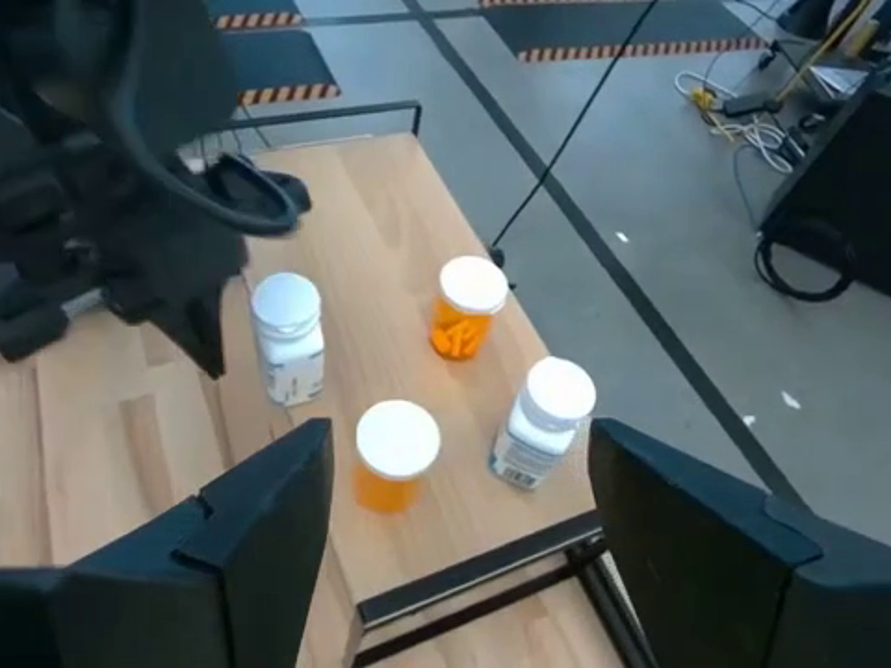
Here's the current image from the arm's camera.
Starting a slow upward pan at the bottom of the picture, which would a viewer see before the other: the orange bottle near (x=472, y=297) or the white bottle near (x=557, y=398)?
The white bottle.

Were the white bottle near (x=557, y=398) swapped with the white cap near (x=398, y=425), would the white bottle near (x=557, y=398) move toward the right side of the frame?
No.

